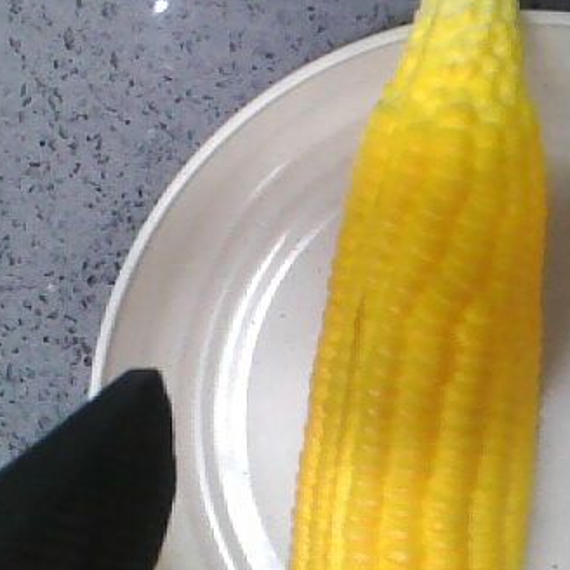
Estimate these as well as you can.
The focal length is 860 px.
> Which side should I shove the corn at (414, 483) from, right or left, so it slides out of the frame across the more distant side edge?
right
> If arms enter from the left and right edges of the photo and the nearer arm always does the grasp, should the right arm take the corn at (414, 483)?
yes
